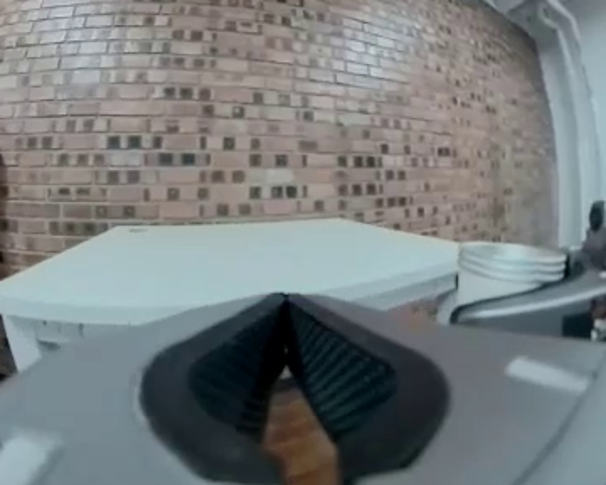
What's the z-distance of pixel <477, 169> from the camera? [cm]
125.2 centimeters
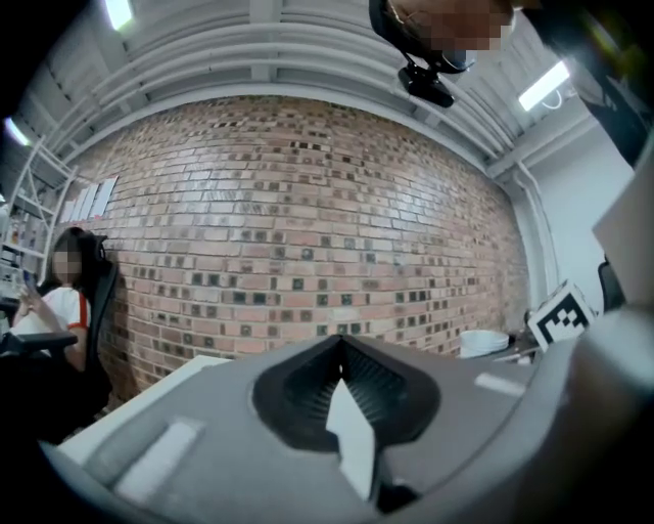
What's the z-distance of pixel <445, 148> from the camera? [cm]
104.3 centimeters
